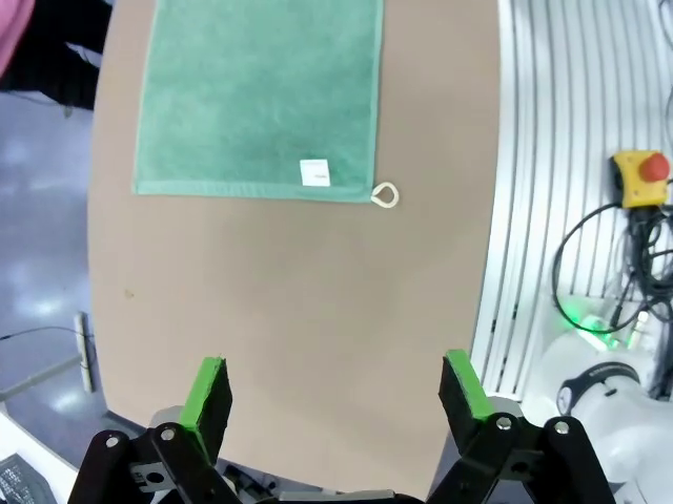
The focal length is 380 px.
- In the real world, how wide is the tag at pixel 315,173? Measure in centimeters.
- 3.3 centimeters
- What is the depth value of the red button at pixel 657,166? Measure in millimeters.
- 362 millimeters
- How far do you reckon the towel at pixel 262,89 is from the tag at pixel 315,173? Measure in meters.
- 0.129 meters
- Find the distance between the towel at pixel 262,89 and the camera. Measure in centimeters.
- 43.4 centimeters
